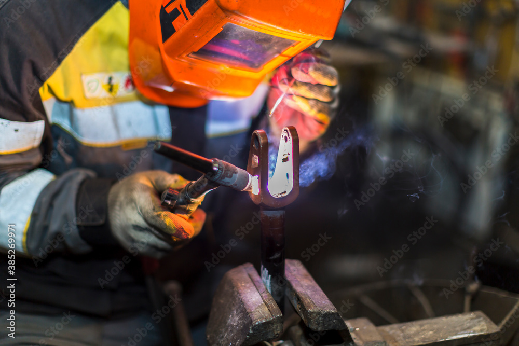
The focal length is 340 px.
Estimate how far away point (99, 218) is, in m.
0.64
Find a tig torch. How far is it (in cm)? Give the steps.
Position in the image: (205, 181)
Edges: (153, 149), (258, 182)
Size in the image = √((258 - 153)² + (182 - 149)²) = 110 px
True size ≈ 13.7 cm
Depth = focal length × true size / size in the image = 340 × 13.7 / 110 = 42.3 cm
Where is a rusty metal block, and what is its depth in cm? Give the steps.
Position in the image: (310, 299)
Edges: (285, 260), (331, 329)
Size in the image = √((331 - 285)² + (329 - 260)²) = 83 px
True size ≈ 11.4 cm
Depth = focal length × true size / size in the image = 340 × 11.4 / 83 = 46.7 cm
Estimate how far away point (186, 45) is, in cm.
51.6
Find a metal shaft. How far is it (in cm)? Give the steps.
Position in the image: (274, 252)
Edges: (271, 209), (281, 312)
Size in the image = √((281 - 271)² + (312 - 209)²) = 103 px
True size ≈ 14.6 cm
Depth = focal length × true size / size in the image = 340 × 14.6 / 103 = 48.2 cm
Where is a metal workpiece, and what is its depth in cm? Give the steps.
Position in the image: (275, 202)
Edges: (280, 308), (284, 127)
Size in the image = √((284 - 280)² + (308 - 127)²) = 181 px
True size ≈ 23.5 cm
Depth = focal length × true size / size in the image = 340 × 23.5 / 181 = 44.1 cm
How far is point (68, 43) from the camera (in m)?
0.70
